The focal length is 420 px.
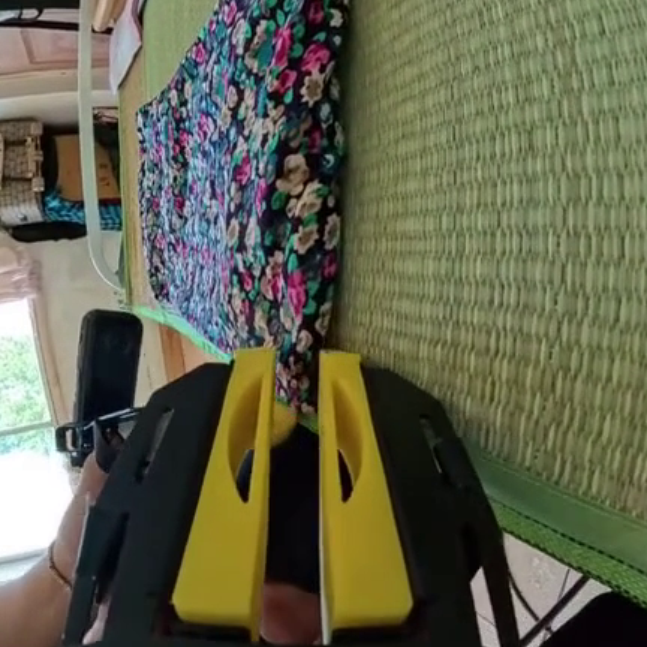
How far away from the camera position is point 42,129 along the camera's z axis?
135.3 cm

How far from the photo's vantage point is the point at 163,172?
1.122ft

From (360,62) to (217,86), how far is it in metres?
0.099

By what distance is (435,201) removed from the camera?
0.415ft

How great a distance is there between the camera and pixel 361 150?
0.155 metres

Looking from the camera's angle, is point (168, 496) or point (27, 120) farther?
point (27, 120)

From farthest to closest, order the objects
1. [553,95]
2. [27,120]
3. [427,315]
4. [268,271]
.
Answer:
[27,120]
[268,271]
[427,315]
[553,95]

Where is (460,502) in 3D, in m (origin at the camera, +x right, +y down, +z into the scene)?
(0.027, 0.034, 0.076)

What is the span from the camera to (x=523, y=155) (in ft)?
0.324

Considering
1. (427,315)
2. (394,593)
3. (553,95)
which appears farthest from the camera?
(427,315)

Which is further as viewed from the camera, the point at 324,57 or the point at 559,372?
the point at 324,57

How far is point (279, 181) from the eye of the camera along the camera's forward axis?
0.156m

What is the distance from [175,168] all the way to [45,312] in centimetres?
209.5

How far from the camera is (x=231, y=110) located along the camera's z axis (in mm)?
185

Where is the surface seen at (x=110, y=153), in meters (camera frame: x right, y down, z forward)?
(-0.872, -0.725, 1.552)

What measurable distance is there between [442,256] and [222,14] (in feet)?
0.634

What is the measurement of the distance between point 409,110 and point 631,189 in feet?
0.259

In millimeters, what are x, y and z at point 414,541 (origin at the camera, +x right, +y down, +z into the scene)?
(16, 38, 67)

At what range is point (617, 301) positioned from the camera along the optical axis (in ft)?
0.268

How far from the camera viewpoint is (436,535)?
0.068 metres

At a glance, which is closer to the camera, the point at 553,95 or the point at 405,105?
the point at 553,95

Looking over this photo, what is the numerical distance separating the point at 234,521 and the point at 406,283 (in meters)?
0.096

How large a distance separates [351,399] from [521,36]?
0.348ft
